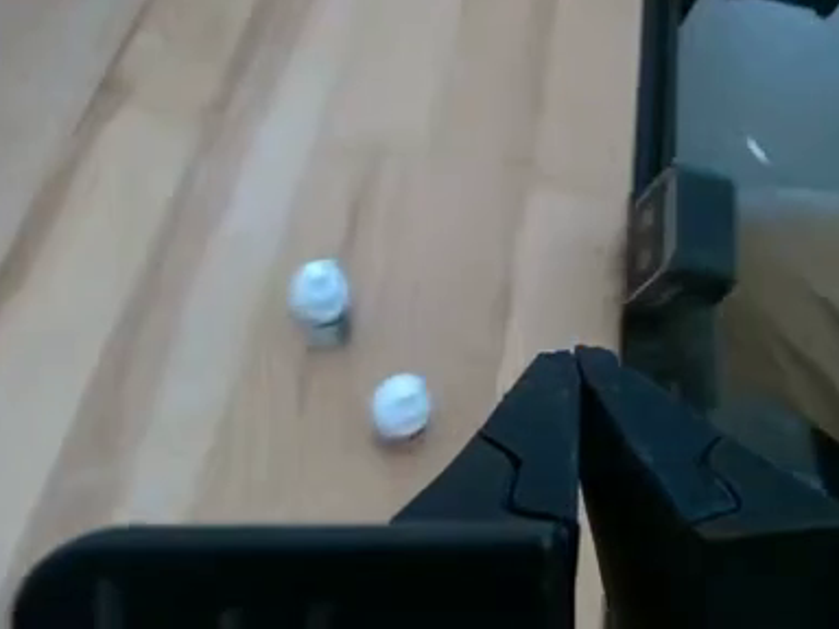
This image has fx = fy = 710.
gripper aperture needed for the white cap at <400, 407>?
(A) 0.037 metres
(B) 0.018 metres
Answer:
B
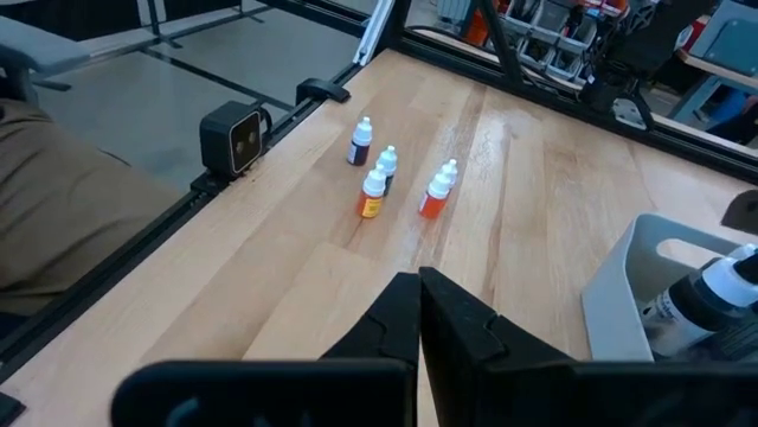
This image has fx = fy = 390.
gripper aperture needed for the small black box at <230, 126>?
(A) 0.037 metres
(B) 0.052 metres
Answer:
B
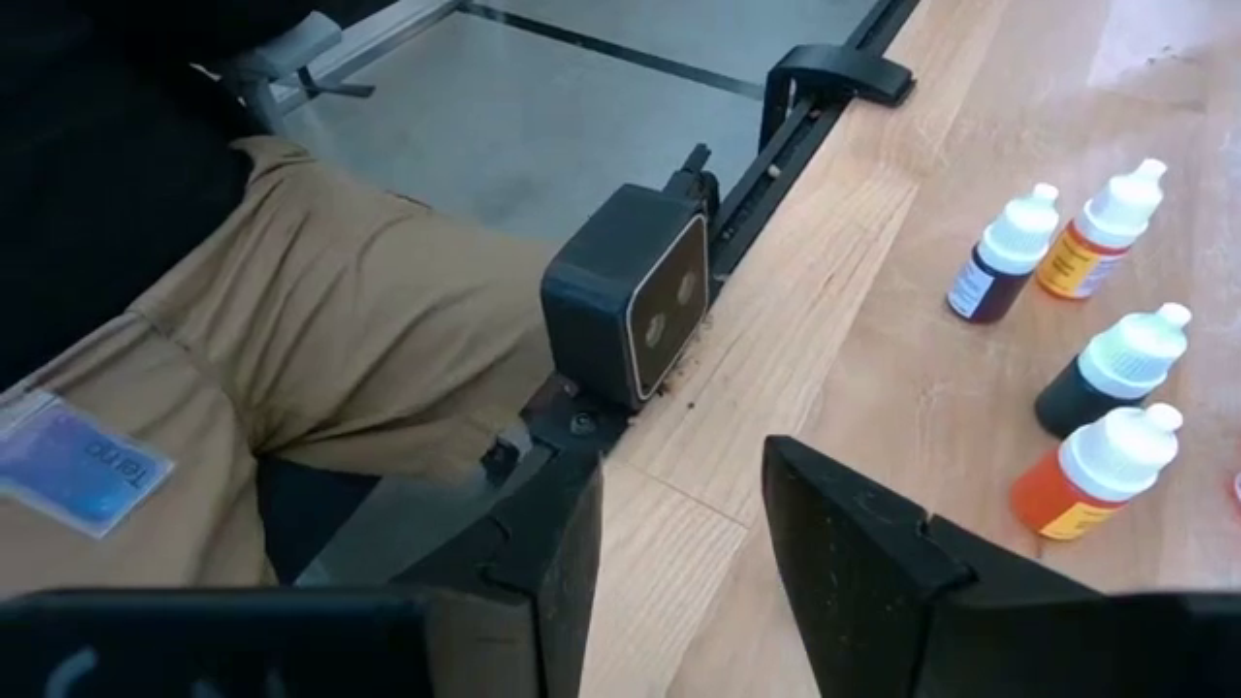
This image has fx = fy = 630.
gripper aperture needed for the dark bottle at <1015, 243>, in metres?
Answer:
0.017 metres
